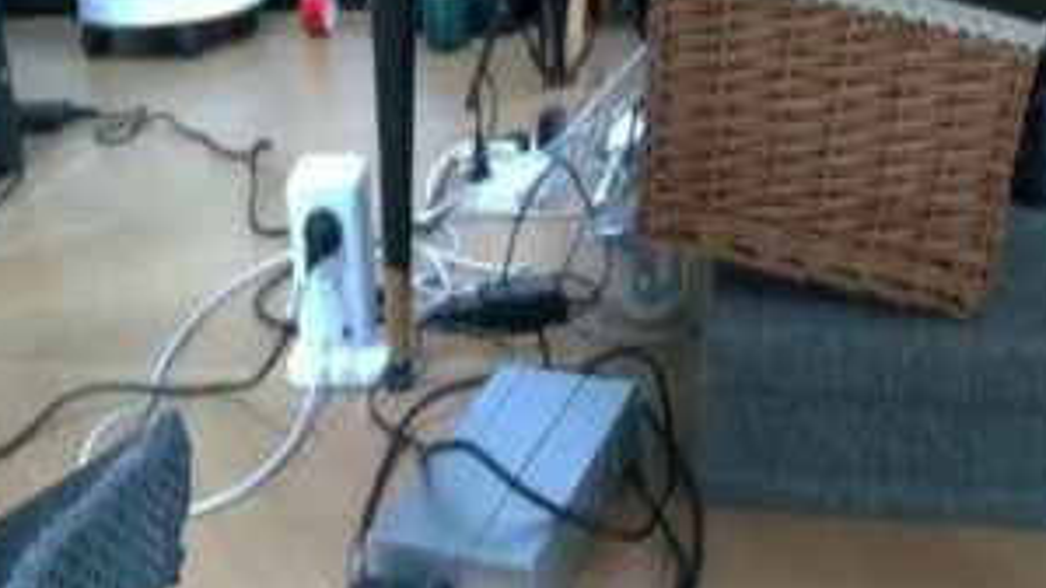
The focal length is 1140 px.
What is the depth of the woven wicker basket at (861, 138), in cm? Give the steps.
Real size ≈ 28.0 cm
Edges: (650, 94), (1010, 169)
Size in the image = sqrt((1010 - 650)^2 + (169 - 94)^2) = 368 px
Depth = focal length * real size / size in the image = 1140 * 28.0 / 368 = 86.7 cm
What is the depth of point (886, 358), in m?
0.88
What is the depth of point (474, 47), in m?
2.27
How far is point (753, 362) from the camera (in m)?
0.90
